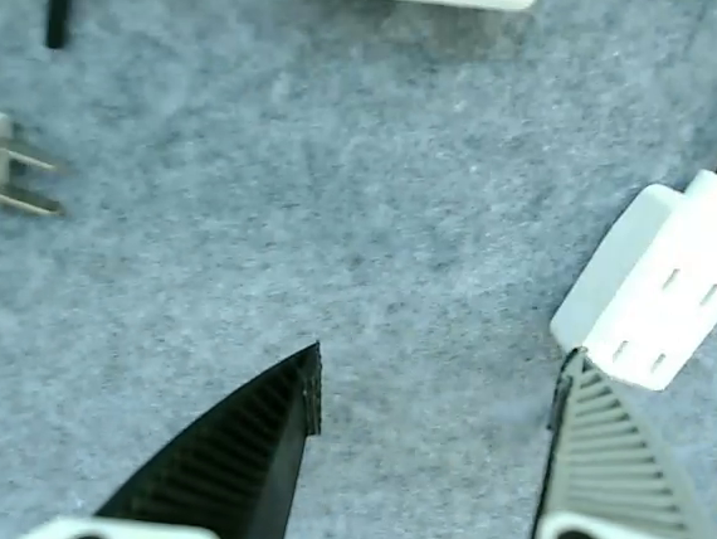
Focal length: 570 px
measured depth of the surface at 361,494 (m)	0.20
the surface at 588,455 distance to camera (m)	0.09
sensor-to-white outlet socket located at 659,289 distance (m)	0.14
measured depth of the surface at 389,140 (m)	0.14
the surface at 179,106 distance to camera (m)	0.13
the surface at 628,340 to the surface at 179,106 dist (m)	0.12
camera depth of the surface at 628,340 (m)	0.14
